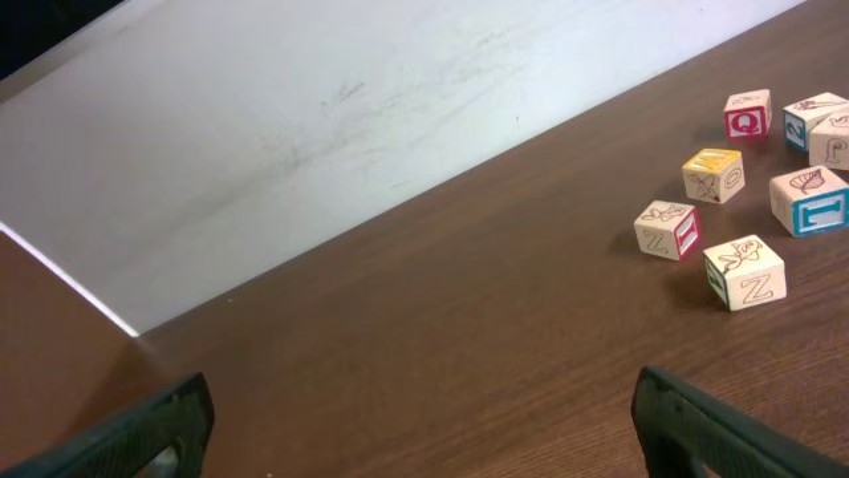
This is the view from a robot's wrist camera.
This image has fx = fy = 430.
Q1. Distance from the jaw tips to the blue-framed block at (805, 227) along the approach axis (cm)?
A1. 18.4

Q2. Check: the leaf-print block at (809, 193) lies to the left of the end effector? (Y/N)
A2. N

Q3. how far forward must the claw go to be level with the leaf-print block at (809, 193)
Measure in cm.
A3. 18.6

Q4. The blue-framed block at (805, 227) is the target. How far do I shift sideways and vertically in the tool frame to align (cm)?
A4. right by 24.9 / down by 4.3

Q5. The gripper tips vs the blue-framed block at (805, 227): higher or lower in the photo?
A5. lower

